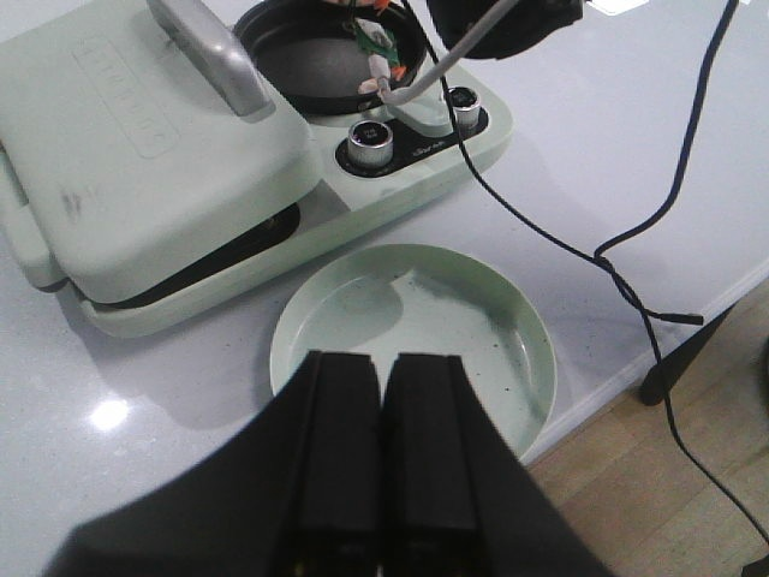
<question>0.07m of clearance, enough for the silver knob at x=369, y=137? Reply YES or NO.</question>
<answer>YES</answer>
